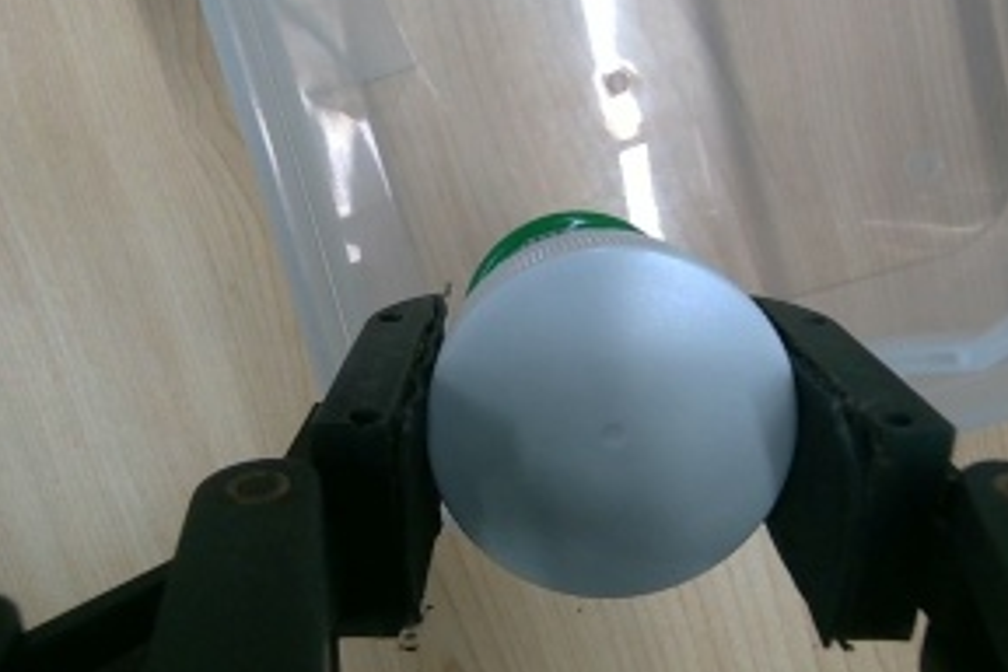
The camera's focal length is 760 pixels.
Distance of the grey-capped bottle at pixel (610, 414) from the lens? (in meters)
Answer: 0.081m
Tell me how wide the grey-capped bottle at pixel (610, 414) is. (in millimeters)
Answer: 40mm
